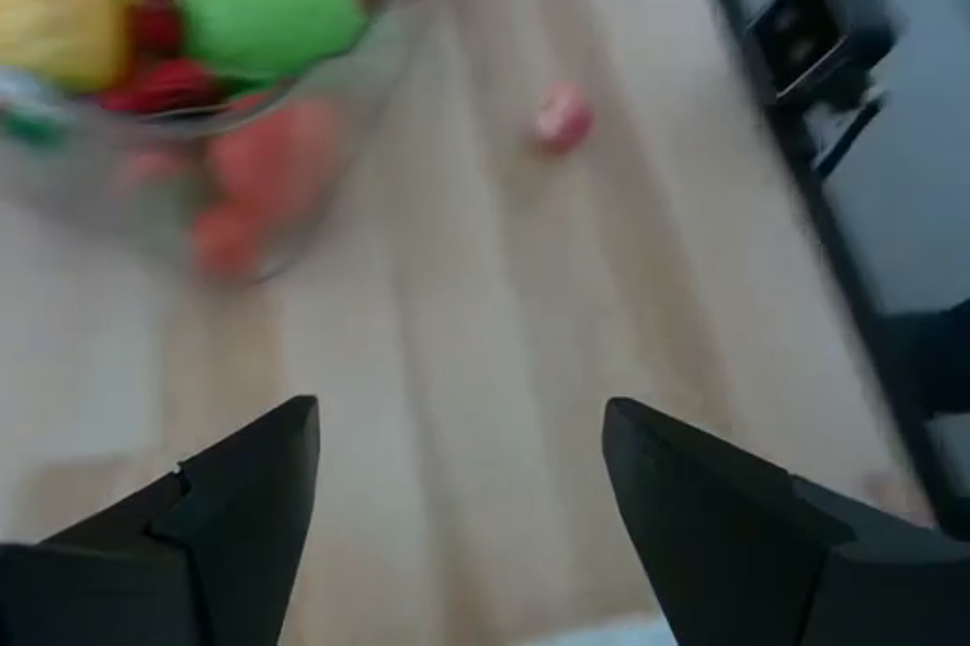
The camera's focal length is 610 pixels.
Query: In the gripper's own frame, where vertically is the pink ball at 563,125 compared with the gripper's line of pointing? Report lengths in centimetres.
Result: up by 4.5
